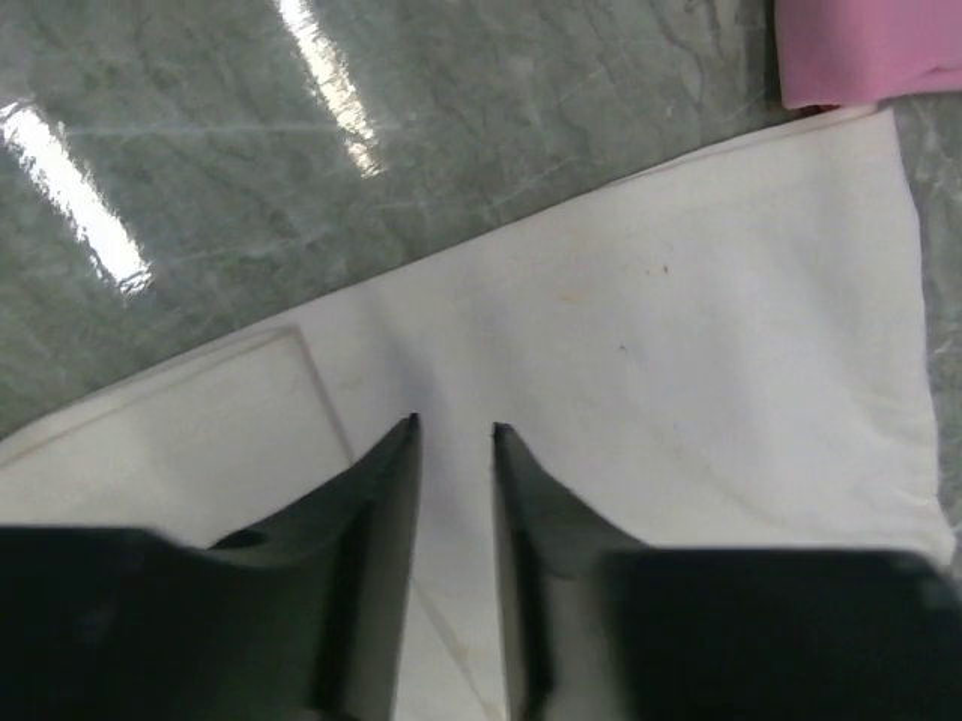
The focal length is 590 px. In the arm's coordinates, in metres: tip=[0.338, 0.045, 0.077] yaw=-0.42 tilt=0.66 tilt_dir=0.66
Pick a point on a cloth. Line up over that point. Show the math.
Cloth: pixel (696, 334)
Spot straight below the gripper: (401, 360)
Offset right in the image ≈ 0.123 m
Offset up in the image ≈ 0.000 m
Image right, in the arm's axes = (cos(yaw), sin(yaw)) = (cos(-0.42), sin(-0.42)) = (0.913, -0.408)
Image up, in the arm's axes = (-sin(yaw), cos(yaw)) = (0.408, 0.913)
Move = offset right × image right + offset up × image up = 0.123 × (0.913, -0.408) + 0.000 × (0.408, 0.913) = (0.112, -0.050) m
Target = tip + move = (0.338, 0.045) + (0.112, -0.050) = (0.450, -0.005) m
Length of the move = √(0.112² + (-0.050)²) = 0.123 m
Already lined up (within 0.02 m)? 0.123 ≥ 0.02, so no
